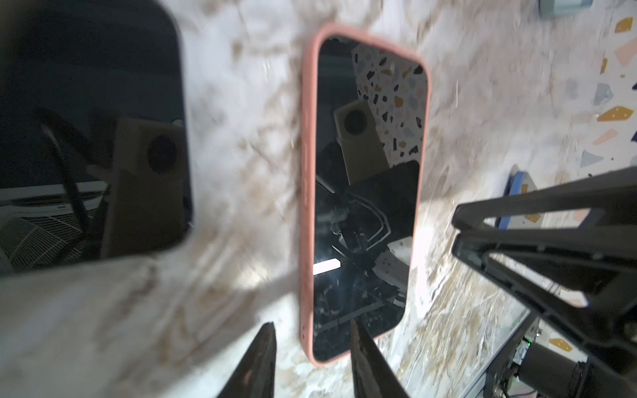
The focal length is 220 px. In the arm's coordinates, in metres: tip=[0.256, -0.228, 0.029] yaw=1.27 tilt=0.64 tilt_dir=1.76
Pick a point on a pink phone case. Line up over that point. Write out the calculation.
Pink phone case: pixel (332, 29)
Where the gripper would land: (288, 311)
Offset right in the picture: about 0.018 m
Offset up in the picture: about 0.118 m
Picture right, in the arm's axes = (cos(yaw), sin(yaw)) = (cos(1.27), sin(1.27)) = (0.296, 0.955)
Picture up, in the arm's axes = (-sin(yaw), cos(yaw)) = (-0.955, 0.296)
Move = offset right * picture right + offset up * picture up = 0.018 * (0.296, 0.955) + 0.118 * (-0.955, 0.296) = (-0.107, 0.052) m
Target = tip + move = (0.256, -0.228) + (-0.107, 0.052) = (0.149, -0.176) m
Length of the move = sqrt((-0.107)^2 + 0.052^2) = 0.119 m
Lined up before moving (within 0.02 m)? 0.119 >= 0.02, so no
